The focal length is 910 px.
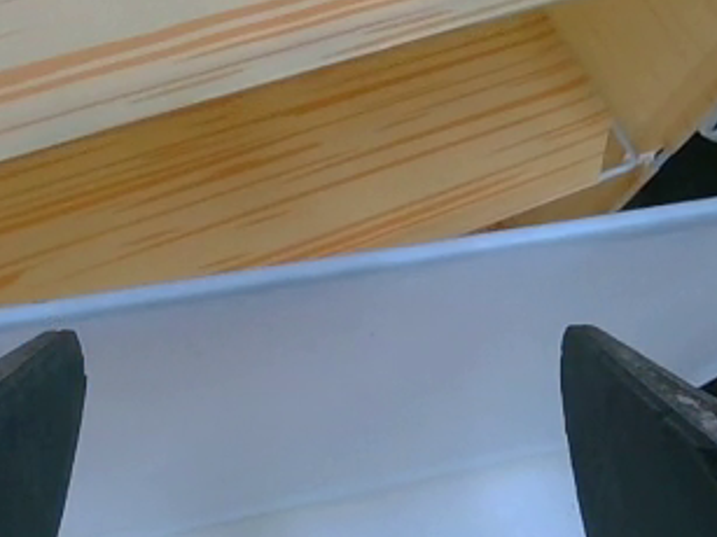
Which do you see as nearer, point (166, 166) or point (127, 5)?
point (127, 5)

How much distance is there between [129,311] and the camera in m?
0.17

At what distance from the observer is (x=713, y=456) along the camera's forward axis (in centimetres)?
9.0

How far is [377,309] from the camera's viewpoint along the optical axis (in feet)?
0.69

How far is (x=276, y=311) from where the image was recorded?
19.5cm

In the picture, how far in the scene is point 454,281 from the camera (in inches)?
8.13

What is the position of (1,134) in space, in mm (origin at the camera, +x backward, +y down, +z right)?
(-179, -27, -71)

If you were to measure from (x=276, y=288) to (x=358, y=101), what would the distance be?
0.23 metres

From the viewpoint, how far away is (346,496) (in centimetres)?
47.7

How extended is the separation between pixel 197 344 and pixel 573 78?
0.29 metres

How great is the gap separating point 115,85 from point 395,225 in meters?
0.20

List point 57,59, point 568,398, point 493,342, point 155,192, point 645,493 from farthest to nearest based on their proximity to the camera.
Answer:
point 155,192 → point 493,342 → point 57,59 → point 568,398 → point 645,493

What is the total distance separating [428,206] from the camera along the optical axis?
38.4cm

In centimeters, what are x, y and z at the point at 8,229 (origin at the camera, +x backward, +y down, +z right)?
(-34.6, -1.5, -13.5)

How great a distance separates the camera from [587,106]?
1.385 ft

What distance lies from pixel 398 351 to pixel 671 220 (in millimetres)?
79

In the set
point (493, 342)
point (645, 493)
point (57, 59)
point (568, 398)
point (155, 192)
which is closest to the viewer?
point (645, 493)

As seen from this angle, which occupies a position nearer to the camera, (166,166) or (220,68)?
(220,68)

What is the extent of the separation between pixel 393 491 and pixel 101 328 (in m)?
0.34

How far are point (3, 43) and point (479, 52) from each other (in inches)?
10.89

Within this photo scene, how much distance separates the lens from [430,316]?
22.5 centimetres

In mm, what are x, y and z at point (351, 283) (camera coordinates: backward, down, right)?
(-192, 3, -2)

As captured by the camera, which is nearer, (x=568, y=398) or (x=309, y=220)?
(x=568, y=398)
